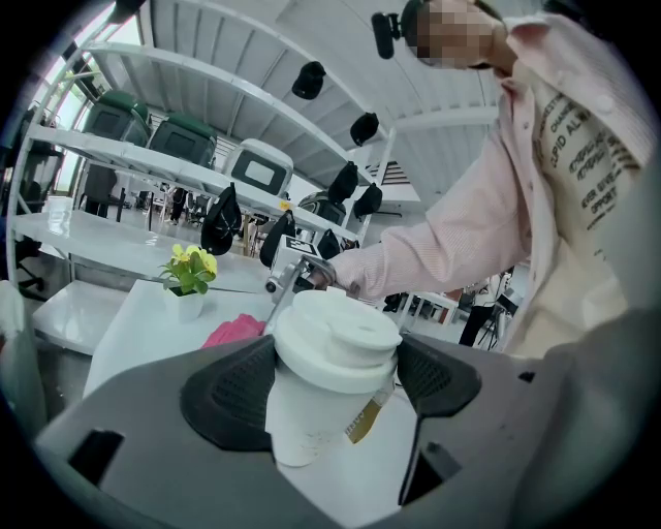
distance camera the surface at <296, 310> 80 mm
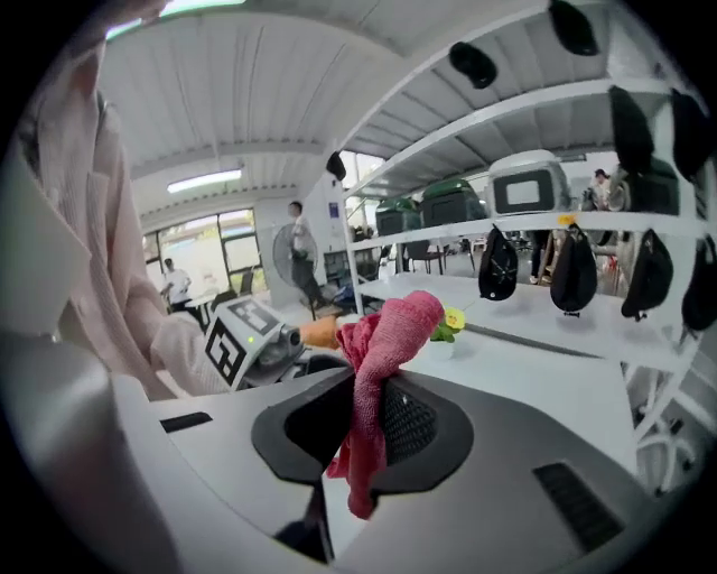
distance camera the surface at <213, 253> 3082 mm
